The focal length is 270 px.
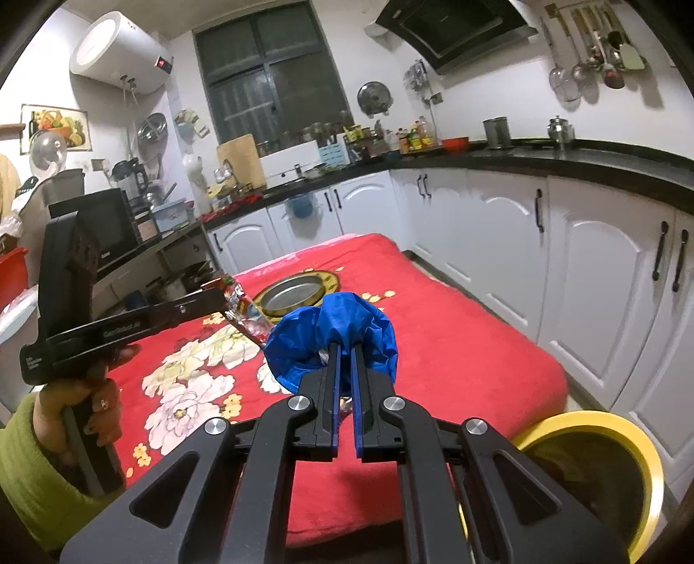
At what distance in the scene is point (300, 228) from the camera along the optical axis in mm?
1660

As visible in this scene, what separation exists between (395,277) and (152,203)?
131.5 cm

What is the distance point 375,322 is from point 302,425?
0.07 m

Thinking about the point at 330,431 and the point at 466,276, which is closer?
the point at 330,431

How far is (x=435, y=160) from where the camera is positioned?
1.06 meters

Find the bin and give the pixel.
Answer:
(607,473)

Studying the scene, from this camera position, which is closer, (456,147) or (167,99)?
(456,147)

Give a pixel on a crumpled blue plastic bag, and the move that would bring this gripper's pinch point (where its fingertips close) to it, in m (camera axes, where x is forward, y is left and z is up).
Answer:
(332, 332), offset (-0.011, 0.007, 0.015)

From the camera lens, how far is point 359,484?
189mm

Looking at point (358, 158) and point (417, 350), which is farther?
point (358, 158)

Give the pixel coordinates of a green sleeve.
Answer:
(44,469)

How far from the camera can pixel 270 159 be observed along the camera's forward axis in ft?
6.45

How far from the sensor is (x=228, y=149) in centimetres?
180.1

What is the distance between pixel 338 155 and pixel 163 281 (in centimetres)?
162.6

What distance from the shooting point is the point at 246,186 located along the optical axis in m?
1.93

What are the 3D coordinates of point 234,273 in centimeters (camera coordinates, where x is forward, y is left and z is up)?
(168.9, 74.2, 7.3)

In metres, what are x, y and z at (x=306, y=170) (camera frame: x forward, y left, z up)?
(2.030, 0.318, 0.939)

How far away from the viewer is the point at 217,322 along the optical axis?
1.714ft

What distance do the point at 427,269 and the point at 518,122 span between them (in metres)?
1.10

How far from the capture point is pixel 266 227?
1.62 meters
